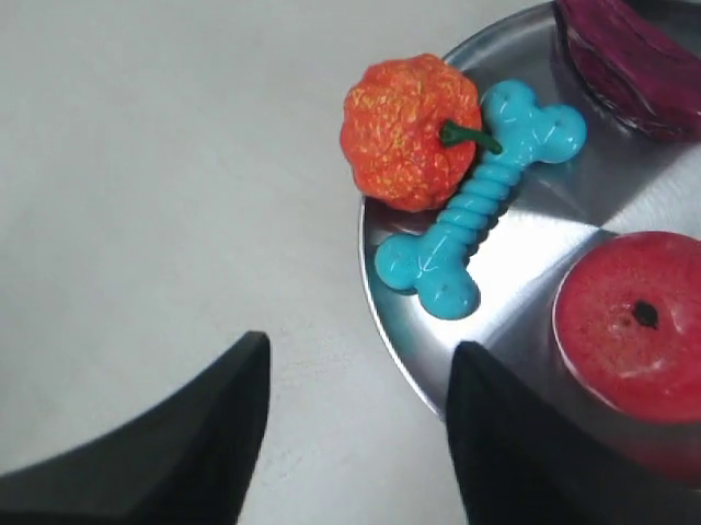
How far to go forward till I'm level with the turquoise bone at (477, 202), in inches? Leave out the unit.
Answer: 6.3
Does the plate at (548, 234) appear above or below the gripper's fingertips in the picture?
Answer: above
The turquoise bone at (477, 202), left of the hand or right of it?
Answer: right
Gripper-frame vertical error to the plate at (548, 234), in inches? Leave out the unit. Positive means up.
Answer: -0.9
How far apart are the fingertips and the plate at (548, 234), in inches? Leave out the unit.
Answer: 7.8
